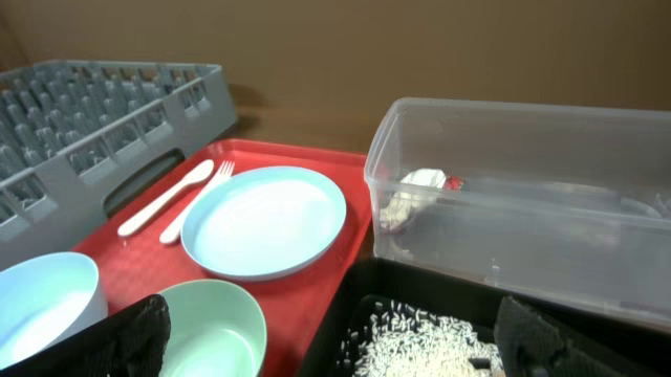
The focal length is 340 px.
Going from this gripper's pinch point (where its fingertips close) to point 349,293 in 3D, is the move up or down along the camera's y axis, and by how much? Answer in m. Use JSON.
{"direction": "down", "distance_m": 0.056}

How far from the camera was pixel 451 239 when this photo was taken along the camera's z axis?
0.942 feet

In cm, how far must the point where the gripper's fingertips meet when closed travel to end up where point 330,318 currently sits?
17.9

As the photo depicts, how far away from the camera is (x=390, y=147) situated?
1.190ft

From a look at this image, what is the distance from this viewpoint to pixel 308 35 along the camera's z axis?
585 mm

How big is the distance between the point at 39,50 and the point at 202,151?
63.4 centimetres

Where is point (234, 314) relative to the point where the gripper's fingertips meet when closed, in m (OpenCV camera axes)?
(-0.079, 0.069, 0.181)

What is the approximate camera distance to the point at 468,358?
255mm

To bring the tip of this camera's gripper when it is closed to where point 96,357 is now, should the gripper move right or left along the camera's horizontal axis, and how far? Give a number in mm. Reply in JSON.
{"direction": "left", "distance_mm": 46}

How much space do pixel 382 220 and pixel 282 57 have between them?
1.412 ft

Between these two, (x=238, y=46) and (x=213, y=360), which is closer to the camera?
(x=213, y=360)

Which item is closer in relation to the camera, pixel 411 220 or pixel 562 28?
pixel 411 220

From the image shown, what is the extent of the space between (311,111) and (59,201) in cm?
42.3

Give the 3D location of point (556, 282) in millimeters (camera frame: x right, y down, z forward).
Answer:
(185, 79, 279)

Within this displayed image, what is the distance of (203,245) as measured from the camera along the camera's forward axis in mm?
374

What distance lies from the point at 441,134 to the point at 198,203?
30.7cm

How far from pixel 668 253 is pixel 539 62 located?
36.3 cm

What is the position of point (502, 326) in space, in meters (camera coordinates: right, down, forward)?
(0.046, 0.038, 0.092)

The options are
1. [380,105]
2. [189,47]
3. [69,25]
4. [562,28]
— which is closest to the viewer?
[562,28]

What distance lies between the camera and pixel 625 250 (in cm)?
24.4

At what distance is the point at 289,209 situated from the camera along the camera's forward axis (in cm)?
41.3

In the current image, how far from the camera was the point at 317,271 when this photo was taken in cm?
33.7

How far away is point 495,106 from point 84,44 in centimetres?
85.6

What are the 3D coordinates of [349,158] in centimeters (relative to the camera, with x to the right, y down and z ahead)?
(2.5, -4.1, 48.3)

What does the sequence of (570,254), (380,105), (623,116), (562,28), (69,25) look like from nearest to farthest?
(570,254)
(623,116)
(562,28)
(380,105)
(69,25)

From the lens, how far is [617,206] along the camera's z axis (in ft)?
1.237

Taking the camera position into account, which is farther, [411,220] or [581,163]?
[581,163]
